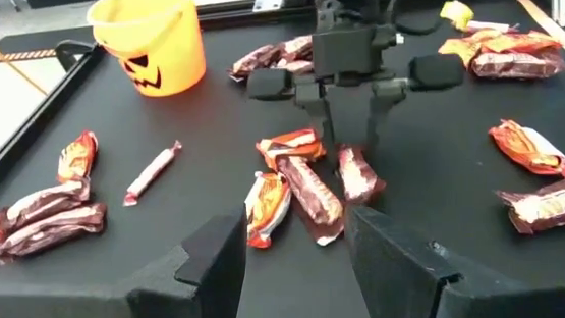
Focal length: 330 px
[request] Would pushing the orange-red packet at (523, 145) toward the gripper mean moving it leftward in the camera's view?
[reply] Yes
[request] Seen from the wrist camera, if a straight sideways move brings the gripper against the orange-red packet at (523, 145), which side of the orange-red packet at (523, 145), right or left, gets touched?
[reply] Left
